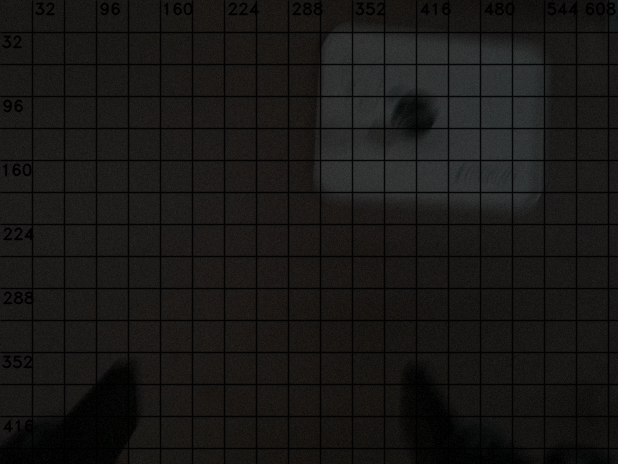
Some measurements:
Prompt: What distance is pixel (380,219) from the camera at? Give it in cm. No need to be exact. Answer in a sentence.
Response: From the viewpoint of this photo, pixel (380,219) is 59 cm away.

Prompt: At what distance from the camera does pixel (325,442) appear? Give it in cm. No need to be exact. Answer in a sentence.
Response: Pixel (325,442) lies at roughly 59 cm from the camera.

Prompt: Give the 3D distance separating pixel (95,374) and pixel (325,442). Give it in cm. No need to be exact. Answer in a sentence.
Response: The actual distance between pixel (95,374) and pixel (325,442) is close to 30 cm.

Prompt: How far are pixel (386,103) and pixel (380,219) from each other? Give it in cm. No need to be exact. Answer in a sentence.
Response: Going straight from pixel (386,103) to pixel (380,219) covers 15 cm.

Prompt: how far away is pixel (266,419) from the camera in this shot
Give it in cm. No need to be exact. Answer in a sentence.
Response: The depth at pixel (266,419) is 58 cm.

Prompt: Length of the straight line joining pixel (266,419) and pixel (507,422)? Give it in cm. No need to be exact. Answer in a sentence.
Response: The 3D distance between pixel (266,419) and pixel (507,422) comes to 33 cm.

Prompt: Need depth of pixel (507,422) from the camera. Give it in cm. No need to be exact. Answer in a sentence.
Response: The photo places pixel (507,422) at a depth of 62 cm.

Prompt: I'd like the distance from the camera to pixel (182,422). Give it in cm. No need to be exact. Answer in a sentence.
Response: Pixel (182,422) is at a depth of 57 cm.

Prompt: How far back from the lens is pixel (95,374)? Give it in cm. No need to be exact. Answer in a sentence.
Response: The camera is separated from pixel (95,374) by 55 cm.

